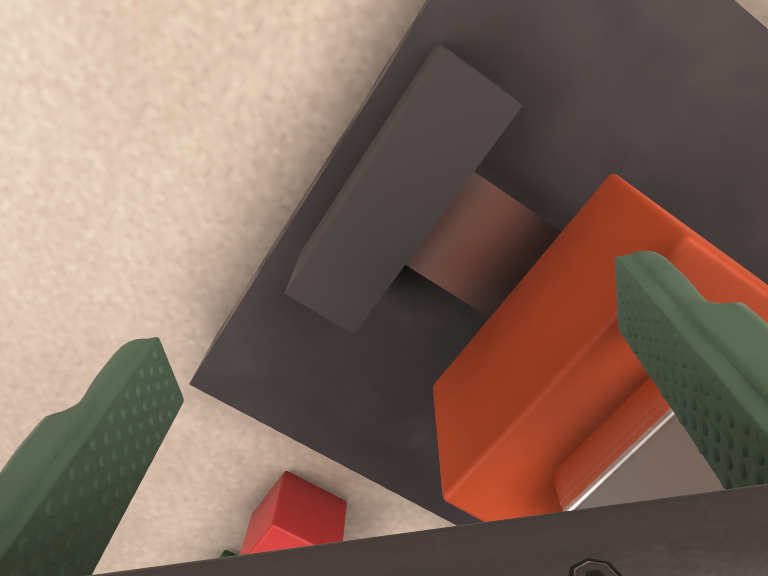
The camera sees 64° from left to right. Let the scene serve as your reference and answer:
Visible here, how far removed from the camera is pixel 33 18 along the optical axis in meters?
0.27

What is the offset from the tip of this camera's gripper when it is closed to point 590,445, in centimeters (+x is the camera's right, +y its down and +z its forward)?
(5.5, 3.2, 1.5)

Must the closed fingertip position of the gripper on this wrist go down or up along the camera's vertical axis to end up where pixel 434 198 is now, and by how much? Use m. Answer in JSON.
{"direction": "up", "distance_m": 0.041}

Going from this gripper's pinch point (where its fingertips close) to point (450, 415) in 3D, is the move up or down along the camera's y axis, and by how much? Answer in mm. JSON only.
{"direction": "down", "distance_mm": 31}

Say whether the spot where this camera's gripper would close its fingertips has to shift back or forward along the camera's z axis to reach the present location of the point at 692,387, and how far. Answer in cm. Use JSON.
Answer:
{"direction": "back", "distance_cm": 4.7}

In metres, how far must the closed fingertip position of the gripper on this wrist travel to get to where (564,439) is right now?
0.06

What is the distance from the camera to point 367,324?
0.918 feet

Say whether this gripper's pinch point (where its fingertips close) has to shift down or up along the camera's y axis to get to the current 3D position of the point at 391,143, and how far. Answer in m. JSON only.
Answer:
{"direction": "up", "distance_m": 0.058}

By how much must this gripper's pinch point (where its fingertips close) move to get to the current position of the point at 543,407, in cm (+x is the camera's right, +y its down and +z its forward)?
(4.2, 2.1, 1.3)

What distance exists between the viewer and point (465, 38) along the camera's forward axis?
22.9 cm

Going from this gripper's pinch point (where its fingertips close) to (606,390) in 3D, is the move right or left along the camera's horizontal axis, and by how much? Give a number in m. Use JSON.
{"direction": "right", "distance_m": 0.058}

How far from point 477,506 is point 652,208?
9.7cm

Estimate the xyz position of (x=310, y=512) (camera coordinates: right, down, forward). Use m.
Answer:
(-0.043, 0.130, 0.358)

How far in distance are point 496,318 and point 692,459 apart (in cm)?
7.9

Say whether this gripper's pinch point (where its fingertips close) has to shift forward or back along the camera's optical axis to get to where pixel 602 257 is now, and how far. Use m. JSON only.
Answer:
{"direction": "forward", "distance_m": 0.022}

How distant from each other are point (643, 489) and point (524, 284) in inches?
3.01

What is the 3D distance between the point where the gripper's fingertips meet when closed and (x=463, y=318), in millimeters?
130

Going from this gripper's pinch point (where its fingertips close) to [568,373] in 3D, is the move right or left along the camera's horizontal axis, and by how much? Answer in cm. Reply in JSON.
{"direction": "right", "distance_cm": 4.8}

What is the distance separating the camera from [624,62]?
23.1cm

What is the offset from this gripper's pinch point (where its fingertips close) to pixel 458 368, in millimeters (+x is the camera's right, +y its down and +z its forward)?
(26, 18, 68)
